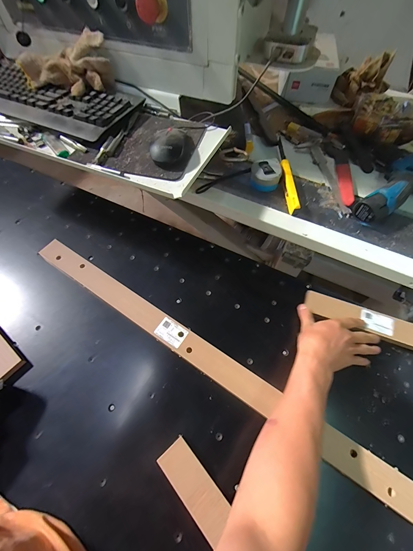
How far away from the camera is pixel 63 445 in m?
0.432

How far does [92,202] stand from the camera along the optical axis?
2.341 ft

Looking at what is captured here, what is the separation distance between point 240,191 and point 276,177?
0.257 ft

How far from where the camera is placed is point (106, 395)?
0.475 metres

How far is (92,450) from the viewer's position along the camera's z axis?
42.9 centimetres

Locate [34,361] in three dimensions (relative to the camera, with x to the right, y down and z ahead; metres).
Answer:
(-0.345, 0.173, 0.506)

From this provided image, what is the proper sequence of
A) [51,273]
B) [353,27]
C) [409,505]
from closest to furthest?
1. [409,505]
2. [51,273]
3. [353,27]

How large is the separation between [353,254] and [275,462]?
0.366 meters

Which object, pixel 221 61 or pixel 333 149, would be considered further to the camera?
pixel 333 149

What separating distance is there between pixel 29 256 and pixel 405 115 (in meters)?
0.954

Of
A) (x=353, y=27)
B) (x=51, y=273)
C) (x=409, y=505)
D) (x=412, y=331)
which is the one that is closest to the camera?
(x=409, y=505)

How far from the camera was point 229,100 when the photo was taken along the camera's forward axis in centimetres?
47.3

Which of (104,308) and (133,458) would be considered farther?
(104,308)

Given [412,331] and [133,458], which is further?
[412,331]

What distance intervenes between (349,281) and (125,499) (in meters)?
0.890

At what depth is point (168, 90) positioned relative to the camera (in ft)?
1.683

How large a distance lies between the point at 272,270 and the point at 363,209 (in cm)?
22.0

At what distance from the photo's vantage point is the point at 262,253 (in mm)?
1117

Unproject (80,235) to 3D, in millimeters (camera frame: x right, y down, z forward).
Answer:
(-330, -104, 657)

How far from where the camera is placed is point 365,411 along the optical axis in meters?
0.460

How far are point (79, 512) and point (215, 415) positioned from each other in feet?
0.815

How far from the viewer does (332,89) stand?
26.45 inches

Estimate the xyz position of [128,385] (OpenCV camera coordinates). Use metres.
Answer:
(-0.149, 0.211, 0.484)
